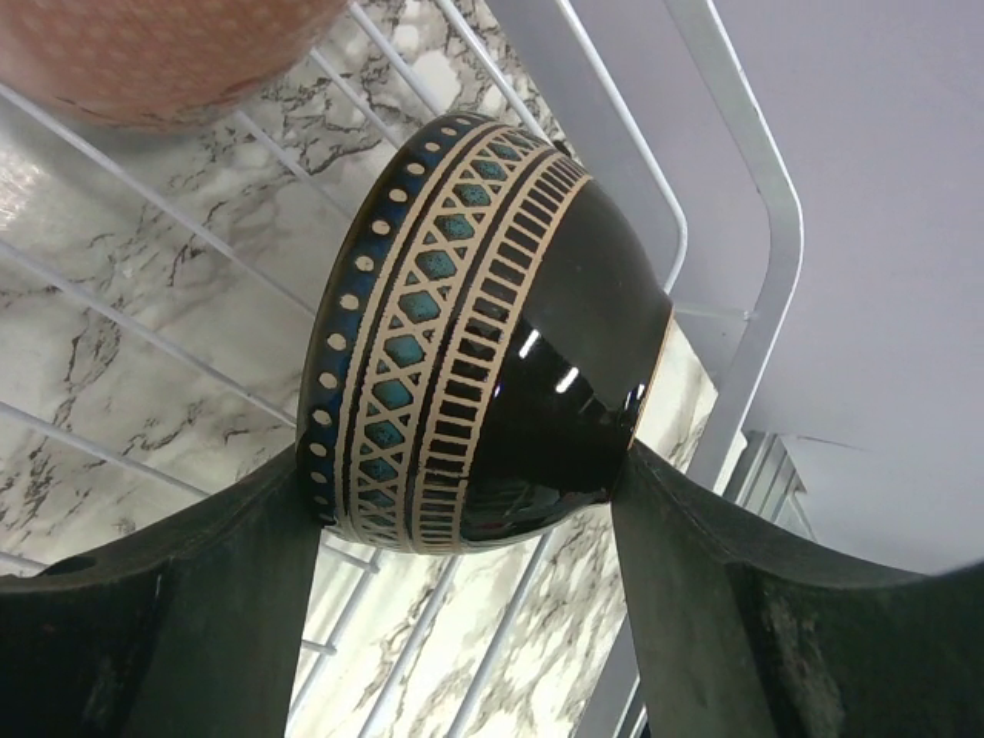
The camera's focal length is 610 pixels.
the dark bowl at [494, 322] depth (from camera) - 10.5 centimeters
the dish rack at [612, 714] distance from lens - 15.2 centimeters
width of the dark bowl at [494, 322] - 6.7 centimeters
